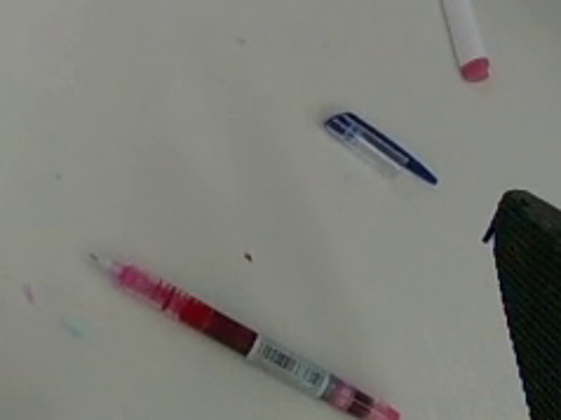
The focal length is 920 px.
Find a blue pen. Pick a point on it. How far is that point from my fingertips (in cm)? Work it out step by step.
Where the fingertips would meet: pixel (219, 215), depth ≈ 14.9 cm
Blue pen: pixel (348, 130), depth ≈ 37.5 cm
Forward = object depth − fingertip depth = 37.5 − 14.9 = 22.6 cm
Right of the fingertips ≈ 5.0 cm
Down from the fingertips ≈ -0.6 cm
Distance = √(forward² + right² + down²) = √(22.6² + 5.0² + (-0.6)²) = 23.2 cm
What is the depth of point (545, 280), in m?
0.125
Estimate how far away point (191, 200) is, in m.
0.347
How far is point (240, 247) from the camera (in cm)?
34.3
